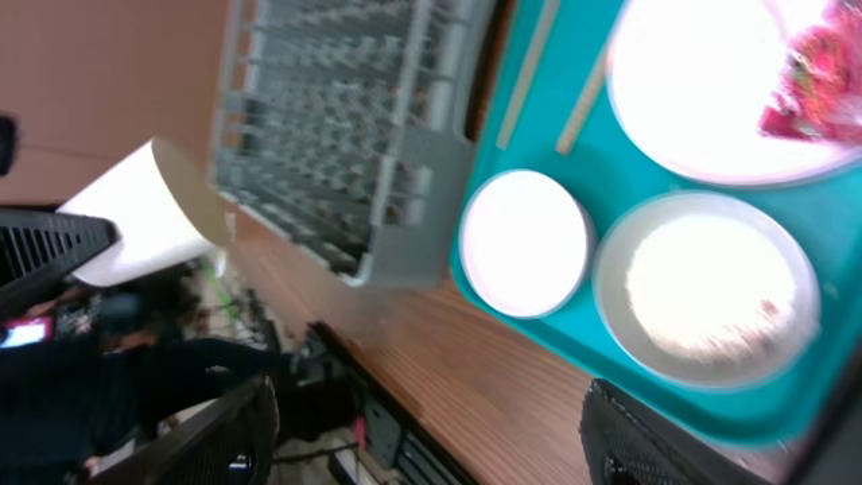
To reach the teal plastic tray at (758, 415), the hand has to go right.
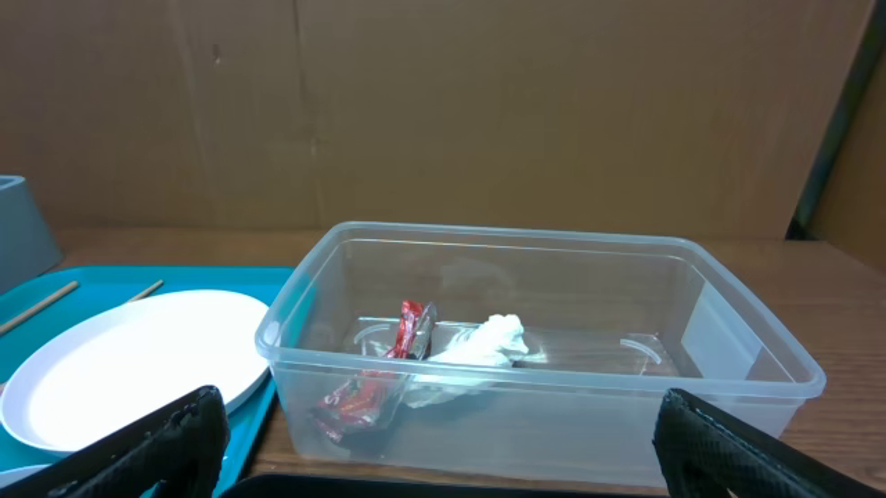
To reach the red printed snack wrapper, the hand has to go left.
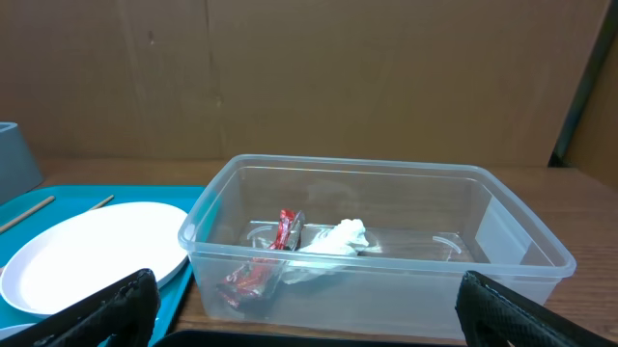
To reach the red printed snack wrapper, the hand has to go left.
